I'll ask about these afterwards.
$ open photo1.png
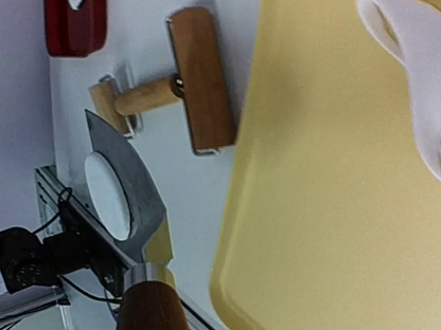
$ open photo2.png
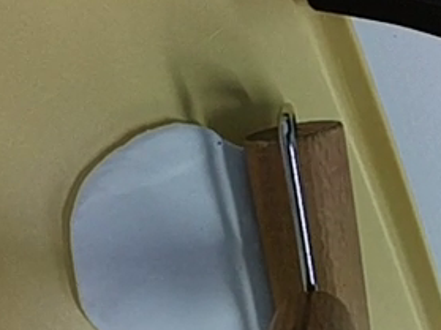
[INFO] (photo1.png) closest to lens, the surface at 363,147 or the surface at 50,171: The surface at 363,147
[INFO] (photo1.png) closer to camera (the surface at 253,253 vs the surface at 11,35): The surface at 253,253
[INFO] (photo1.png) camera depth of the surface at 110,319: 55.6cm
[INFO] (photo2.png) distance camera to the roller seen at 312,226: 14.0cm
